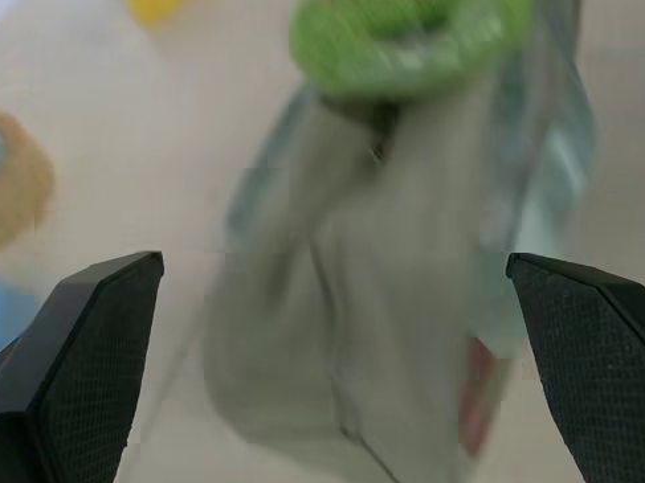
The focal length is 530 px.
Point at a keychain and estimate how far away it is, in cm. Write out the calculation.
Position in the image: (416, 27)
Opposite edges: (293, 58), (532, 12)
Size in the image = sqrt((532 - 293)^2 + (58 - 12)^2) = 243 px
Physical size: about 7.1 cm
Depth = focal length * physical size / size in the image = 530 * 7.1 / 243 = 15.5 cm
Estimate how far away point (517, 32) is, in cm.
14.9
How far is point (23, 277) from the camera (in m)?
0.369
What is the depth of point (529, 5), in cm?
15.3
